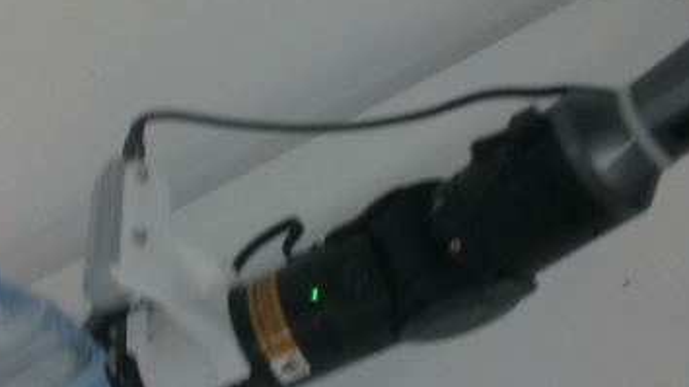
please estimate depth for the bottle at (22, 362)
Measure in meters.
0.366 meters.
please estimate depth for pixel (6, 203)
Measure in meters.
0.668 meters.
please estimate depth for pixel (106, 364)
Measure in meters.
0.393 meters.
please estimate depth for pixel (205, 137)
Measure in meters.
0.764 meters.
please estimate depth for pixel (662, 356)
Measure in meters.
0.556 meters.
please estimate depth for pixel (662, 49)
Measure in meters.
0.820 meters.
